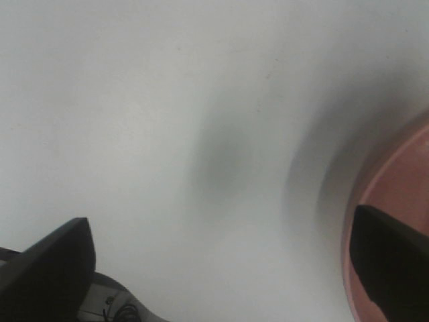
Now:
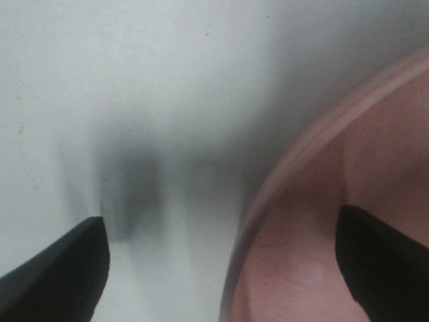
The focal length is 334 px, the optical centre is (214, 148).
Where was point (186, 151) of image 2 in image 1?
[348, 117]
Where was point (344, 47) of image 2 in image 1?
out of view
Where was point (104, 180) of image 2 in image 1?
[297, 120]
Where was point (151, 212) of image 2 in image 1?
[314, 148]
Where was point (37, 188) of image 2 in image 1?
[259, 113]
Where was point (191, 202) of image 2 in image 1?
[339, 148]
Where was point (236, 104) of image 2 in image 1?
[385, 99]
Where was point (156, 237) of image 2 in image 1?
[311, 164]
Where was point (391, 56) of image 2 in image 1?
out of view
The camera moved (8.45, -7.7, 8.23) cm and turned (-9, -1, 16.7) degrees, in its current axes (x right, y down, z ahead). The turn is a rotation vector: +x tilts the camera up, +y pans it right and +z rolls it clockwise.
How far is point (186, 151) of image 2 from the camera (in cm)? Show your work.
In image 1: (348, 117)
Lens distortion: small
Corrected for the turn = (348, 117) rotated by (9, 1, -16.7) degrees = (337, 23)
Shift in x = 337 − 186 = 151 px
Pixels from centre = 337 − 214 = 123 px
Depth = (focal length × move right − pixels from centre × move ahead) / shift = (334 × 8.45 − 123 × 8.23) / 151 = (2822.3 − 1012.29) / 151 = 1810.01 / 151 = 12.0 cm
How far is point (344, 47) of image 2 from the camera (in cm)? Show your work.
In image 1: out of view, so can't triangulate
Depth ≈ 11.3 cm
